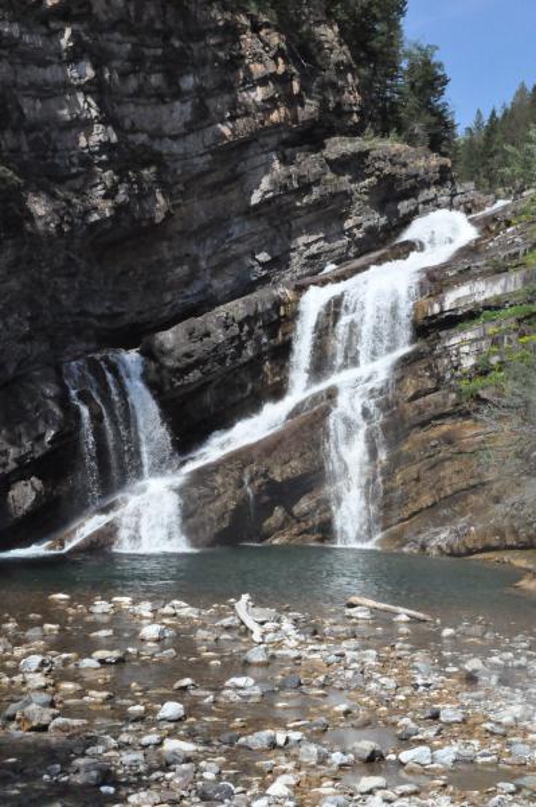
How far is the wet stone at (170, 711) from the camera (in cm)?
999.2
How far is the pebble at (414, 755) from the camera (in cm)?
878.1
